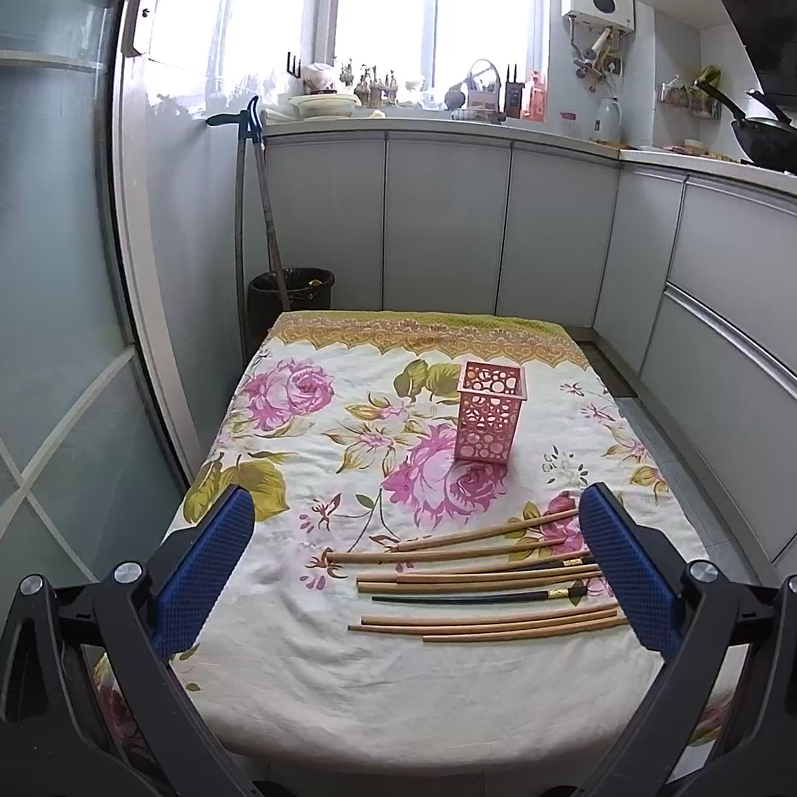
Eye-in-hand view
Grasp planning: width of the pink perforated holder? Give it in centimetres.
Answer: 6.7 cm
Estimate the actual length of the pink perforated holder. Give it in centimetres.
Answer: 12.2 cm
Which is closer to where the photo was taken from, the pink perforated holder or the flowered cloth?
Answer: The flowered cloth
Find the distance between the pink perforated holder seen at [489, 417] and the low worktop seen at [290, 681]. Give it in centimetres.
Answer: 34.1 cm
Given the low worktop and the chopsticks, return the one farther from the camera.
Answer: The chopsticks
